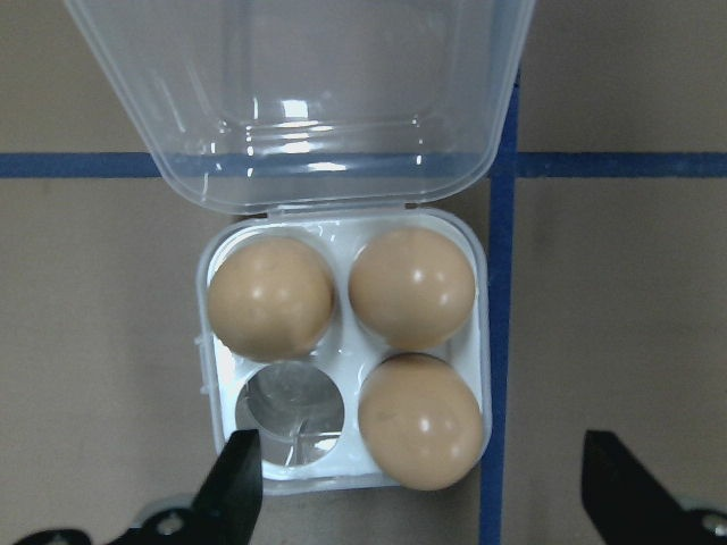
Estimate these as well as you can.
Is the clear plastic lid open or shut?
Open
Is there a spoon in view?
No, there isn't.
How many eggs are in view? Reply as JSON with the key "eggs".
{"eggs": 3}
Looking at this photo, what's the depth of the square white four-cup egg tray located at (x=217, y=376)? Answer in inches. Use a full sentence.
The square white four-cup egg tray located at (x=217, y=376) is at a depth of 7.4 inches.
